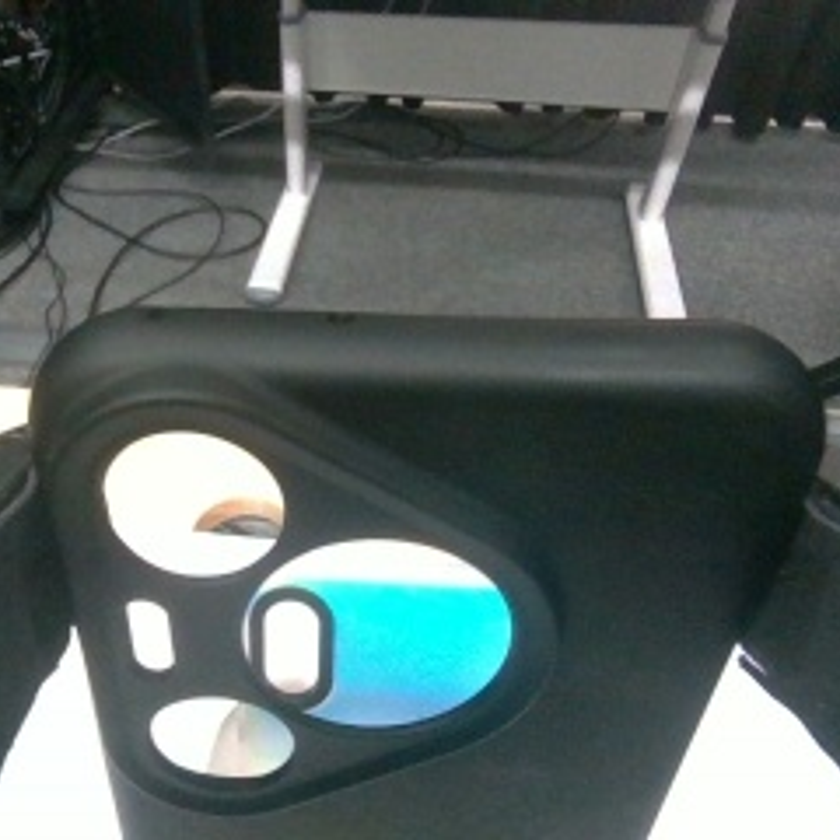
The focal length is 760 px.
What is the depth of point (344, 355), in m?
0.071
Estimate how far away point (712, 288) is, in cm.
149.2
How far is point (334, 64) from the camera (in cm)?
148.2
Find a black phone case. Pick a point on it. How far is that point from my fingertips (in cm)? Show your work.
Where the fingertips would meet: pixel (377, 462), depth ≈ 11.2 cm
Black phone case: pixel (589, 449), depth ≈ 7.2 cm
Ahead = object depth − fingertip depth = 7.2 − 11.2 = -4.0 cm
Right of the fingertips ≈ 1.7 cm
Down from the fingertips ≈ -0.4 cm
Straight-line distance = √(ahead² + right² + down²) = √((-4.0)² + 1.7² + (-0.4)²) = 4.4 cm
